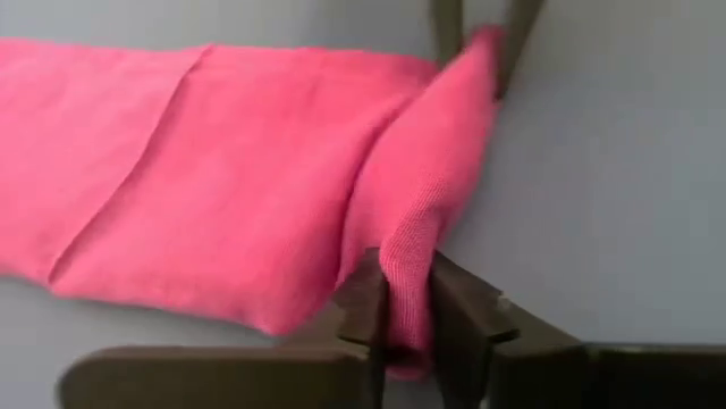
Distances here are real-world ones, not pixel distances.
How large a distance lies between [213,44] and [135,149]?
5.9cm

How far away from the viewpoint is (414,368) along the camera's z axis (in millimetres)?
92

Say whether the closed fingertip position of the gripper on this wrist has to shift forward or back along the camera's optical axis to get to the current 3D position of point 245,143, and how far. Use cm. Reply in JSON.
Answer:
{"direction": "forward", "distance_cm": 3.5}

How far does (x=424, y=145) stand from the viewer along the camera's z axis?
107 mm

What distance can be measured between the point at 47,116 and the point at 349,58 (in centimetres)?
13.7

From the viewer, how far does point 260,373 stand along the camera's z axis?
0.115 ft

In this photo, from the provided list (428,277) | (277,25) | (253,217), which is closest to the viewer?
(428,277)

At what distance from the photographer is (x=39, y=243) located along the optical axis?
13.5cm

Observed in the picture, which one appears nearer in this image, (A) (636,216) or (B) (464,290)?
(B) (464,290)

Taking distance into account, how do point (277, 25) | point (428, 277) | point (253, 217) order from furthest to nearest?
point (277, 25), point (253, 217), point (428, 277)

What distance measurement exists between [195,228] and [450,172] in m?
0.09

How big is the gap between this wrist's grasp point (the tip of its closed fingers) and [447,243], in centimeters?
2.1

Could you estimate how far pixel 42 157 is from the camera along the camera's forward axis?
15.2cm

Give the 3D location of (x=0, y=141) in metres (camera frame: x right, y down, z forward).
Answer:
(-0.158, -0.029, 0.157)

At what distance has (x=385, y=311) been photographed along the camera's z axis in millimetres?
81

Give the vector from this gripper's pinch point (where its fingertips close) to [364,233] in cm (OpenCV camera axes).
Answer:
(-1.1, -1.2, 0.0)

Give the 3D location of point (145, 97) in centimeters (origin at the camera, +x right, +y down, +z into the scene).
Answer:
(-9.6, -4.8, 15.8)

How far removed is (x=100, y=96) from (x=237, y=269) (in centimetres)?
11.3

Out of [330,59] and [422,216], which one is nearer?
[422,216]

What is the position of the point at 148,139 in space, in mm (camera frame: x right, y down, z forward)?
(-89, -28, 149)

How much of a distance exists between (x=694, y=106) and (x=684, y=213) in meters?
0.04

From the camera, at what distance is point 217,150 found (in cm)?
14.4

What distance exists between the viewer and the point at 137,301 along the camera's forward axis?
125 millimetres

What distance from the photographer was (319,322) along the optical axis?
0.06 m

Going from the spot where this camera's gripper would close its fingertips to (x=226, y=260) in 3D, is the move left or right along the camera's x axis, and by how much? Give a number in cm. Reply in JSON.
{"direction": "left", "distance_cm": 5.7}

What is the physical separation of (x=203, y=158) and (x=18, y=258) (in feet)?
0.25

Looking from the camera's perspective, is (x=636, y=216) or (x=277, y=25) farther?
(x=277, y=25)
